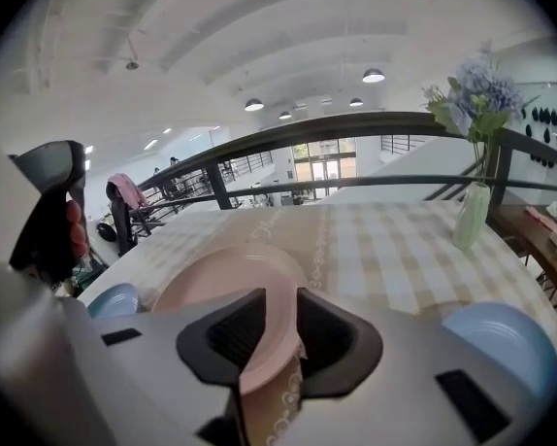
how far away is the spot at pixel 169,127 from the camera in this shot
[centimetres] Return JSON.
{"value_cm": 282.4}
What's the distance from my viewpoint to the spot at pixel 162,235? [centimetres] Return JSON.
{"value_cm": 53.0}
How far is the spot at pixel 169,127 to the spot at pixel 221,291? [centimetres] Return JSON.
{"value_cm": 451.2}
How much distance separates the camera from the spot at pixel 221,291? [centimetres] Return JSON.
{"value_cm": 24.1}
What distance separates the spot at pixel 347,299 from the spot at pixel 396,325? [centimetres] Return JSON.
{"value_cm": 7.2}
How far from the camera would you say the spot at pixel 396,325 is? [centimetres] Return JSON.
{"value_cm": 12.8}
Could you estimate how much farther the spot at pixel 335,223 is from the camera than the spot at pixel 396,274? [centimetres] Return JSON.
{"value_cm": 16.6}
